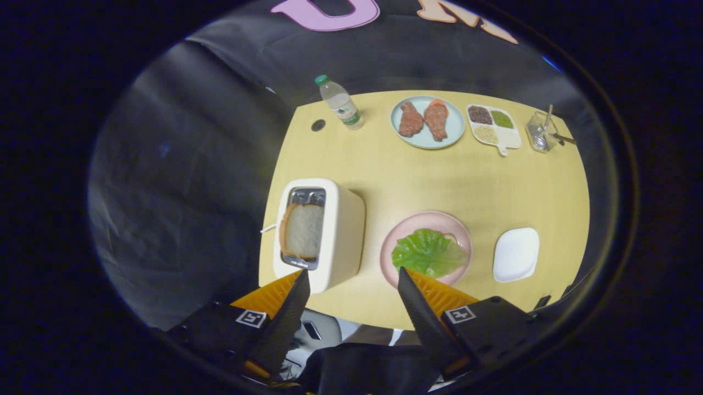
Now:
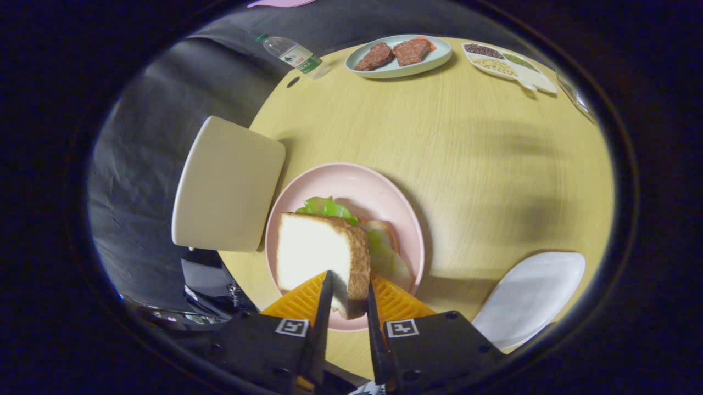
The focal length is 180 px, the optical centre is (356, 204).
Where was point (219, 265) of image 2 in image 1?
hidden
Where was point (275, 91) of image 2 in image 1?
[293, 131]
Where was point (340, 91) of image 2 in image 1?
[389, 151]
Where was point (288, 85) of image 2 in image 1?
[312, 128]
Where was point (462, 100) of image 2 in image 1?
[470, 166]
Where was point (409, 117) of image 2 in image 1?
[446, 179]
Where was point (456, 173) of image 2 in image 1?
[472, 206]
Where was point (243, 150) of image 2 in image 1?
[352, 203]
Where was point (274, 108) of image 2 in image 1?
[309, 153]
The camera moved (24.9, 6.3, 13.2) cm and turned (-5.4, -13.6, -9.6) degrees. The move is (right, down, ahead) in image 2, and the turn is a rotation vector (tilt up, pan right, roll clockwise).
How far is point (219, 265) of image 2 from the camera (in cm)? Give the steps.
In image 1: hidden, so can't triangulate
Depth ≈ 70.2 cm
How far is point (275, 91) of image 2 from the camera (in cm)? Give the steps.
In image 1: (293, 131)
Lens distortion: too large to triangulate
Depth ≈ 45.9 cm
